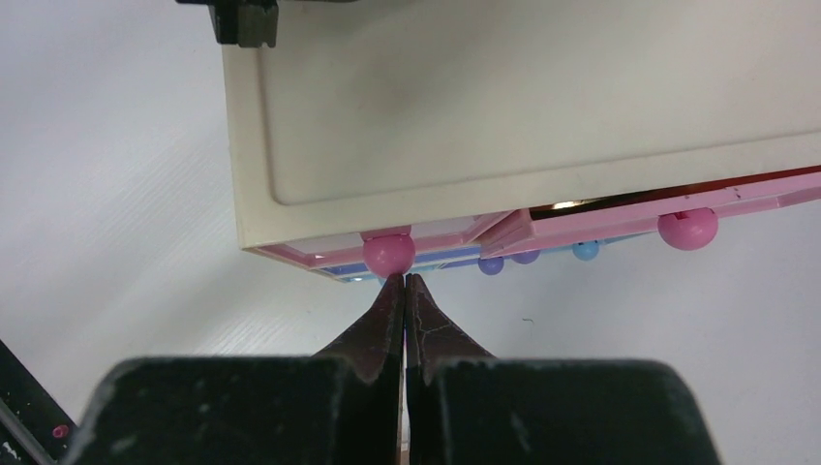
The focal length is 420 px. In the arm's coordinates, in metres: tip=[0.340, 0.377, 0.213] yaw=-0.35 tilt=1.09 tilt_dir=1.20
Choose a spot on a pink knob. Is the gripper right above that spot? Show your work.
Pink knob: at (688, 228)
Going straight down, the gripper lands at: (396, 303)
Offset right in the picture ~ 0.104 m
Offset up in the picture ~ 0.019 m
Picture right, in the arm's axes = (cos(yaw), sin(yaw)) = (cos(-0.35), sin(-0.35)) = (0.939, -0.343)
Picture up, in the arm's axes = (-sin(yaw), cos(yaw)) = (0.343, 0.939)
Move = offset right * picture right + offset up * picture up = 0.104 * (0.939, -0.343) + 0.019 * (0.343, 0.939) = (0.104, -0.018) m
Goal = tip + move = (0.340, 0.377) + (0.104, -0.018) = (0.444, 0.359) m
Length of the move = sqrt(0.104**2 + (-0.018)**2) = 0.106 m
Lined up (within 0.02 m)? 0.106 >= 0.02, so no
